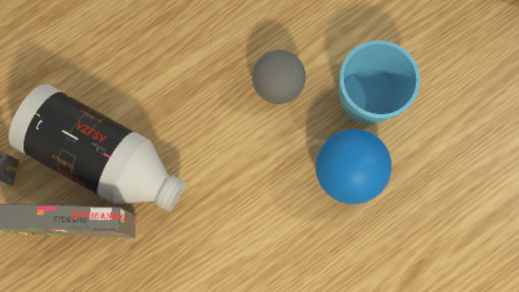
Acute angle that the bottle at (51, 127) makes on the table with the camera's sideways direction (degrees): 29
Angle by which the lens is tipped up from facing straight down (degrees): 12
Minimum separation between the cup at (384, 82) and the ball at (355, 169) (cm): 1
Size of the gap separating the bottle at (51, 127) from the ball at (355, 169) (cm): 12
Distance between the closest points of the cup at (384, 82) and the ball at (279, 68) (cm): 3
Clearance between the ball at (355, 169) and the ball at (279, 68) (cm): 5
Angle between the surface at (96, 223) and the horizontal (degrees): 1
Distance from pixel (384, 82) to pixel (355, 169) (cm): 12
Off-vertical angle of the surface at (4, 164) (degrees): 0
